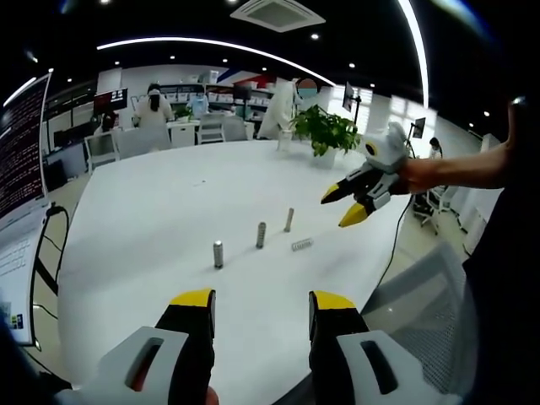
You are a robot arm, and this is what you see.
Is it pixel (x=189, y=145) or pixel (x=293, y=294) that's closer to the camera?
pixel (x=293, y=294)

Depth reading at pixel (x=358, y=229)?
17.8 in

How far off is pixel (x=235, y=150) from whoever took this picture?
40.0 in

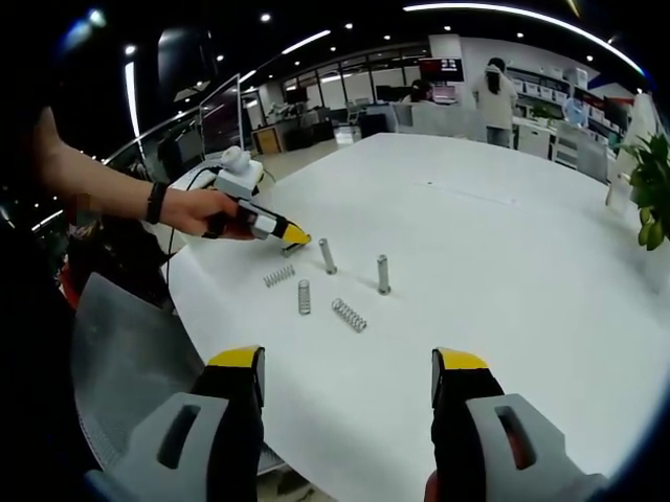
Is it pixel (x=188, y=149) or pixel (x=333, y=404) that's closer to the camera?
pixel (x=333, y=404)

Depth reading at pixel (x=329, y=77)?
171.1 in

How far off is pixel (x=328, y=212) from whoever took this picture?
18.6 in

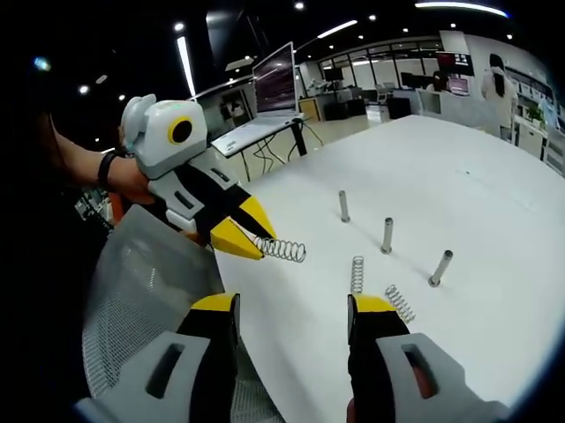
Is it pixel (x=184, y=214) or pixel (x=278, y=325) that's closer to the camera?
pixel (x=184, y=214)

Depth reading at pixel (x=250, y=263)?
12.0 in

How far off is pixel (x=353, y=77) from whoever took this picture?
164.2 in

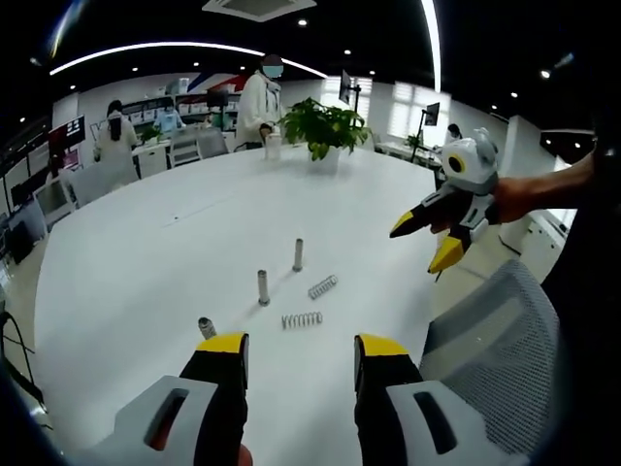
Is it pixel (x=345, y=347) or pixel (x=339, y=187) that's closer to the camera?
pixel (x=345, y=347)

Depth reading at pixel (x=415, y=375)?
2.4 in

How far off is pixel (x=461, y=292) from whoever took this picture?
55.1 in

